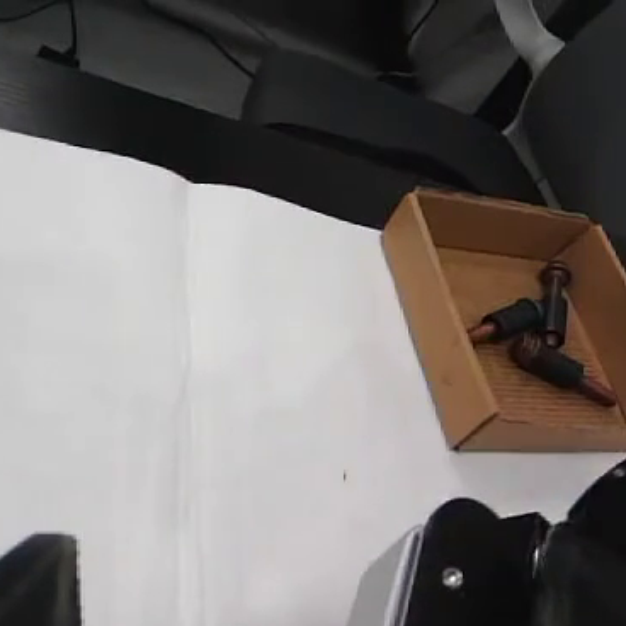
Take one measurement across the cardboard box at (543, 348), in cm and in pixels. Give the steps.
Actual size ≈ 16.3 cm
Edges: (494, 199), (577, 449)
Apparent size = √((577 - 494)² + (449 - 199)²) = 263 px
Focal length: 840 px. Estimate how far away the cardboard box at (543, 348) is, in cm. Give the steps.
Distance = focal length × actual size / apparent size = 840 × 16.3 / 263 = 52.1 cm
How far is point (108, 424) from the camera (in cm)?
36.8
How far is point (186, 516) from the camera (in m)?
0.359
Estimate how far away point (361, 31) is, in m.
2.082
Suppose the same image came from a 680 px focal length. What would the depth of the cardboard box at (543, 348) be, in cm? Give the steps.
Distance = focal length × actual size / apparent size = 680 × 16.3 / 263 = 42.1 cm
